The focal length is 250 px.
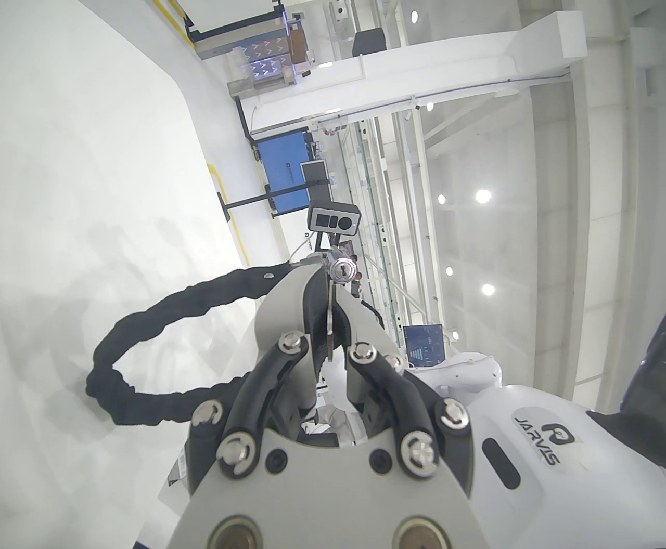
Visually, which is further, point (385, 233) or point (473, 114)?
point (385, 233)

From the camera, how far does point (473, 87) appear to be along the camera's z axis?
10.913 feet

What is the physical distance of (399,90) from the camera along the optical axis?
10.782 ft

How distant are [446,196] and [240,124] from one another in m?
3.956

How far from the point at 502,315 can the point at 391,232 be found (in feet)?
9.415

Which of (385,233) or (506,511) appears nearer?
(506,511)

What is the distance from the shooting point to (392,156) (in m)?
5.182

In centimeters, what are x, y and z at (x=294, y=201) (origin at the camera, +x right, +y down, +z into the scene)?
(-53.3, -130.5, 383.4)

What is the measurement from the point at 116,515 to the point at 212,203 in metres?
0.577

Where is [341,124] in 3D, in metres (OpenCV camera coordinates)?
(0.195, -2.454, 3.708)

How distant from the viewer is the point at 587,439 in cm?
26.8

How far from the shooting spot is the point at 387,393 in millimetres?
76

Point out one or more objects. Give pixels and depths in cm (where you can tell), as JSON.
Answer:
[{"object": "keyhole", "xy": [343, 270]}, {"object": "key", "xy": [329, 333], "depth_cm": 12.3}]

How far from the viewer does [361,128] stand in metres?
4.961

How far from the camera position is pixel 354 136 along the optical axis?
5.072 m

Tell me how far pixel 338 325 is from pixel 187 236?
1.465 ft

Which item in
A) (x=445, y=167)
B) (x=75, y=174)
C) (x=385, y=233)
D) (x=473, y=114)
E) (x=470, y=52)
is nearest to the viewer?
(x=75, y=174)

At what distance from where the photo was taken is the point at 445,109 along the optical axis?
4.269 metres
